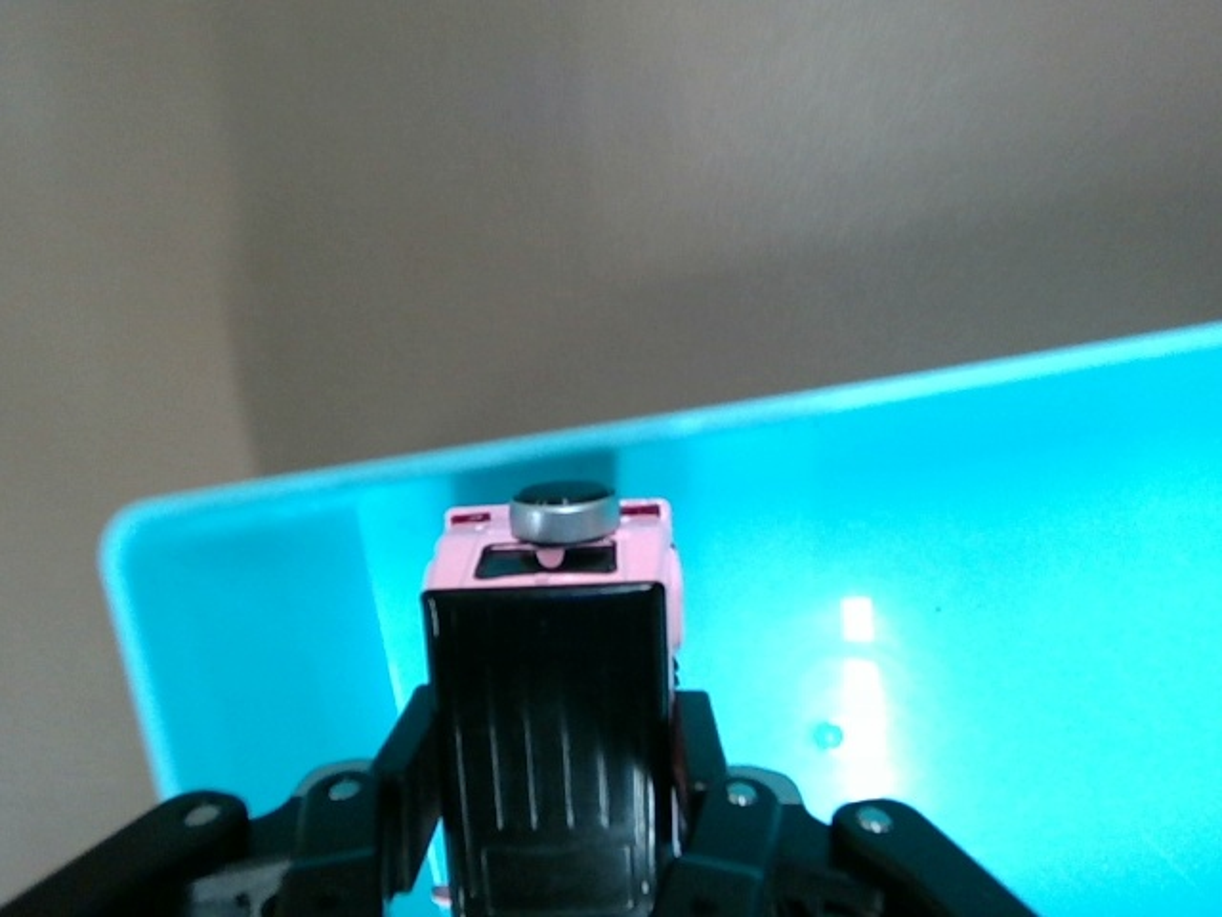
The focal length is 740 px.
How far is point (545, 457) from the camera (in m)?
0.25
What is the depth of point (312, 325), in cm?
25.6
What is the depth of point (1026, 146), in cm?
22.8
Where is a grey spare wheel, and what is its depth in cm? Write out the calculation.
Location: (562, 511)
Opposite edges: (510, 512), (619, 512)
Span in the image = 619 - 510 = 109 px
Physical span ≈ 2.1 cm
Distance = focal length · physical span / span in the image = 740 · 2.1 / 109 = 14.3 cm
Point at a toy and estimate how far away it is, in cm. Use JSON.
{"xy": [554, 612], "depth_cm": 13.2}
